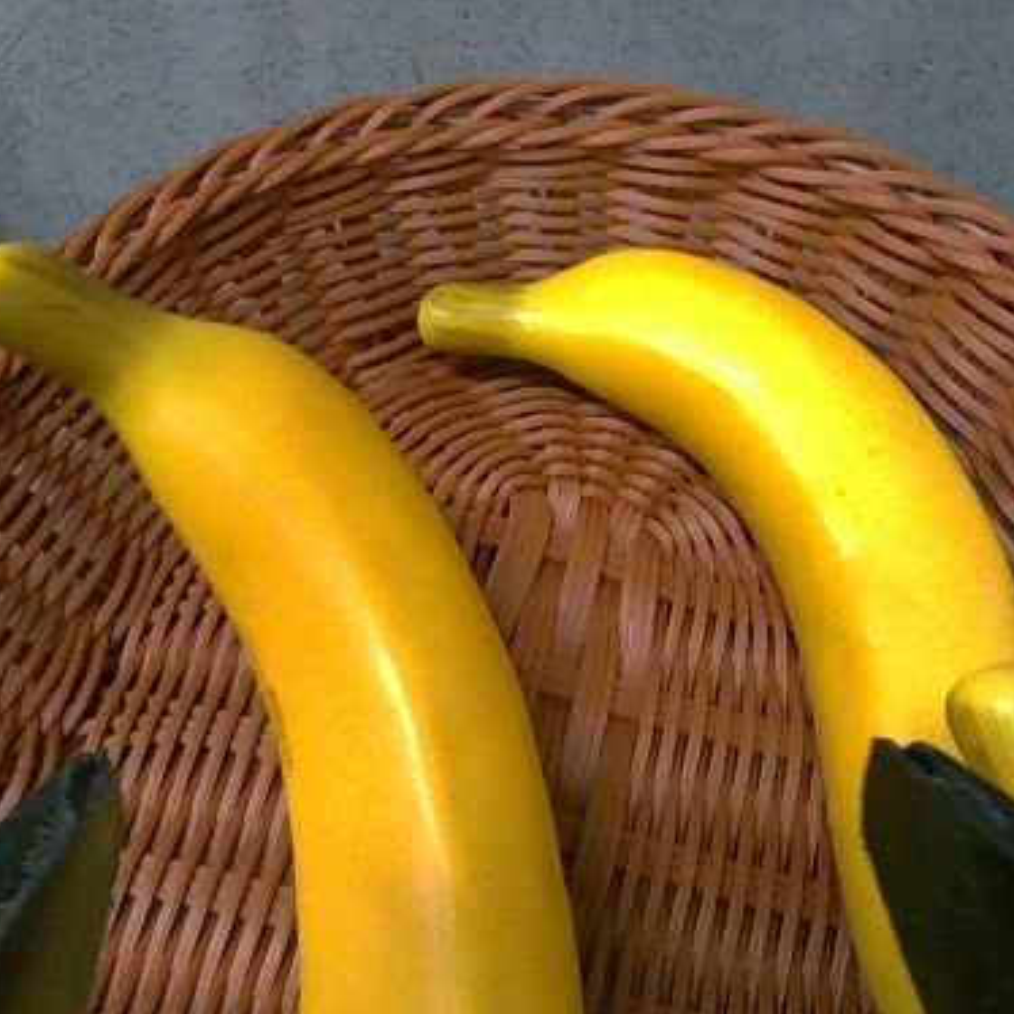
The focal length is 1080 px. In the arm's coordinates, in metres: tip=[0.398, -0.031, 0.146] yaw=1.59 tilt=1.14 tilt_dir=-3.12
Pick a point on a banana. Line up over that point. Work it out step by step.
Banana: pixel (345, 684)
Where the gripper would land: (427, 926)
Gap right in the image: about -0.011 m
Gap up in the image: about 0.032 m
Image right, in the arm's axes = (cos(yaw), sin(yaw)) = (cos(1.59), sin(1.59)) = (-0.019, 1.000)
Image up, in the arm's axes = (-sin(yaw), cos(yaw)) = (-1.000, -0.019)
Move = gap right * image right + gap up * image up = -0.011 * (-0.019, 1.000) + 0.032 * (-1.000, -0.019) = (-0.032, -0.012) m
Goal = tip + move = (0.398, -0.031) + (-0.032, -0.012) = (0.366, -0.043) m
Distance to move = sqrt((-0.032)^2 + (-0.012)^2) = 0.034 m
Already lined up (within 0.02 m)? 0.034 >= 0.02, so no
